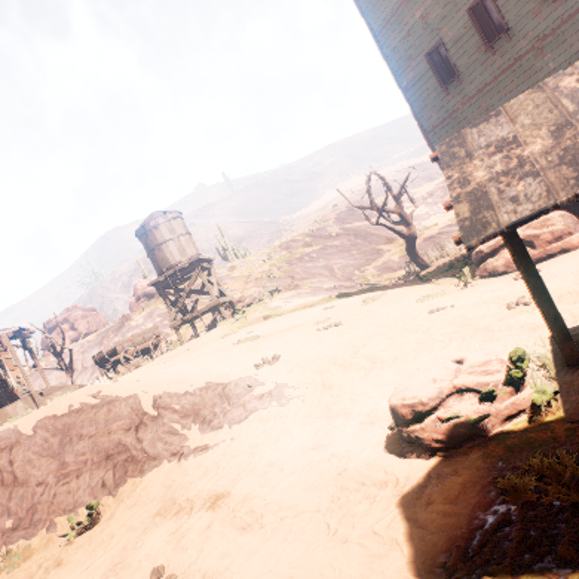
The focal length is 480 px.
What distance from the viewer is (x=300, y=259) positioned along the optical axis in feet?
131

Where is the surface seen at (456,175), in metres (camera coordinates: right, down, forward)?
(0.91, -0.62, 2.77)

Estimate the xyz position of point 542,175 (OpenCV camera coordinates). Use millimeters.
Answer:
(1125, -500, 2280)

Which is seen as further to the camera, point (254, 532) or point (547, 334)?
point (547, 334)

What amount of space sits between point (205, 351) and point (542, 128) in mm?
15983

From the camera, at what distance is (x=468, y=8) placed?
15.0 meters

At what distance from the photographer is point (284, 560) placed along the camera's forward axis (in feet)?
12.8

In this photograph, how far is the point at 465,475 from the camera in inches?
155

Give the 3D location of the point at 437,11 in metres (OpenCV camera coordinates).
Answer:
(4.52, -8.64, 15.87)

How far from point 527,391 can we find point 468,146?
2766 millimetres

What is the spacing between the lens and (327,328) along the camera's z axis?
1325 cm

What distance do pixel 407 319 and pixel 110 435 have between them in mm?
7047

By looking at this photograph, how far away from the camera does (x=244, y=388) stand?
390 inches

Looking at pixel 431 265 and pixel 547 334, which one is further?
pixel 431 265

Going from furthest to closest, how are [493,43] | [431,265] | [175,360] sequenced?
[431,265] > [175,360] > [493,43]

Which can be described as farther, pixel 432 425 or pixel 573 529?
pixel 432 425

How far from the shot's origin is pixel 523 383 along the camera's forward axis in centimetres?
477

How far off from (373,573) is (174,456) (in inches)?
253

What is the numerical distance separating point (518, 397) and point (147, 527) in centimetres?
508

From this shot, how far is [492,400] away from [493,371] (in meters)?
0.35

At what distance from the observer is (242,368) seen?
1095cm

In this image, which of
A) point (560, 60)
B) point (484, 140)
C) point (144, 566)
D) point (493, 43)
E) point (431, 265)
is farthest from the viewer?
point (431, 265)

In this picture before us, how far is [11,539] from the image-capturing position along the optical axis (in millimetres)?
8430
